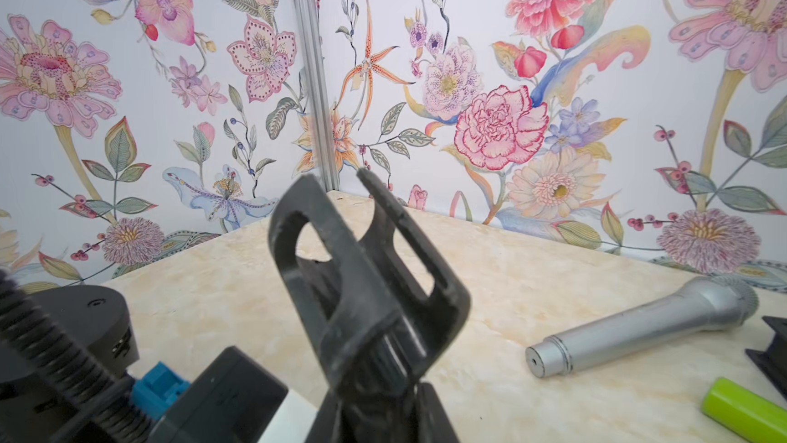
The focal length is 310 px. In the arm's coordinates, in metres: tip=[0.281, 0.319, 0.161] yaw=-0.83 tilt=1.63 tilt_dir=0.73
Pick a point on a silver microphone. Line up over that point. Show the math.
Silver microphone: pixel (712, 304)
Where the gripper would land: (381, 406)
Gap right in the picture ≈ 0.311 m
Gap up in the picture ≈ 0.180 m
Picture right, in the arm's axes = (cos(yaw), sin(yaw)) = (cos(-0.83), sin(-0.83)) = (0.675, -0.738)
Picture up, in the arm's axes = (-sin(yaw), cos(yaw)) = (0.738, 0.675)
Move = gap right × picture right + gap up × picture up = 0.311 × (0.675, -0.738) + 0.180 × (0.738, 0.675) = (0.343, -0.108) m
Goal = tip + move = (0.281, 0.319) + (0.343, -0.108) = (0.624, 0.211) m
Length of the move = √(0.343² + (-0.108)²) = 0.360 m
Lined up before moving (within 0.02 m)? 0.360 ≥ 0.02, so no
